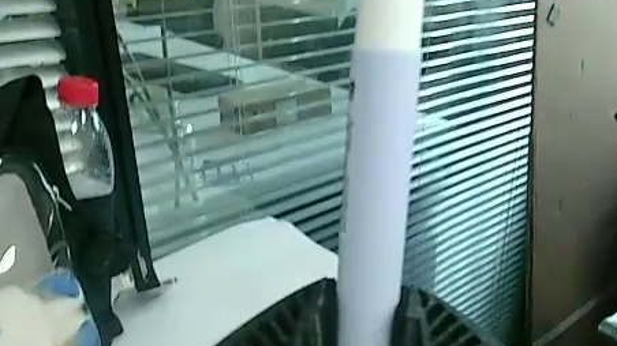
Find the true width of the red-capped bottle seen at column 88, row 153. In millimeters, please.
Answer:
about 32 millimeters
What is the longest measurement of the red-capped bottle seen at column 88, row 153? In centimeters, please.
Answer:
about 9.1 centimeters
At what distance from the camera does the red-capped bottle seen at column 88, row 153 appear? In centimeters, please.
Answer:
about 47.2 centimeters
